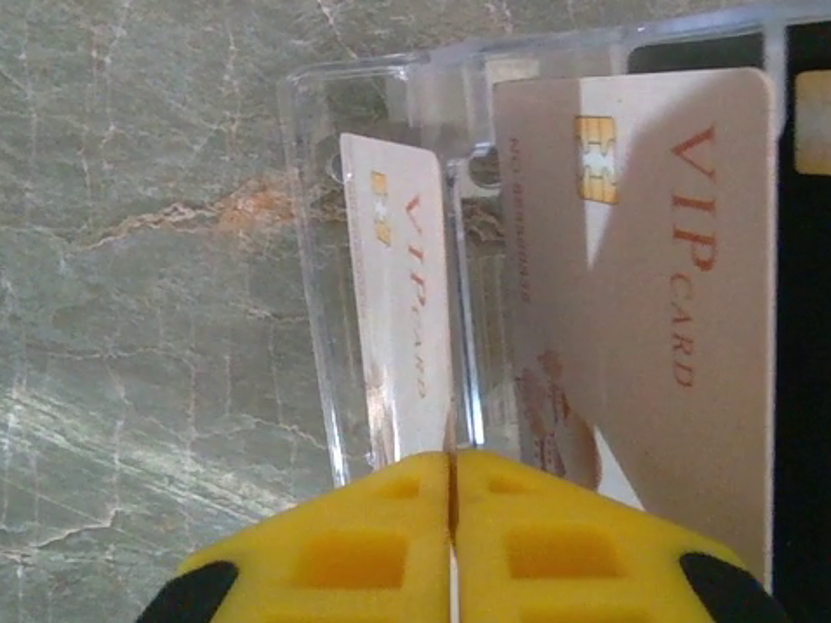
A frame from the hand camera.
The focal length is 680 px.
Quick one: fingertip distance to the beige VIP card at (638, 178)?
Close to 0.048 m.
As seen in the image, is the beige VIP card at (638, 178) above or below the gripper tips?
The beige VIP card at (638, 178) appears above the gripper tips in the image.
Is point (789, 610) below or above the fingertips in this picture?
Point (789, 610) appears below the fingertips in the picture.
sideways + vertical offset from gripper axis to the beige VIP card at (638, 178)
Shift 0.022 m to the right and 0.042 m up.
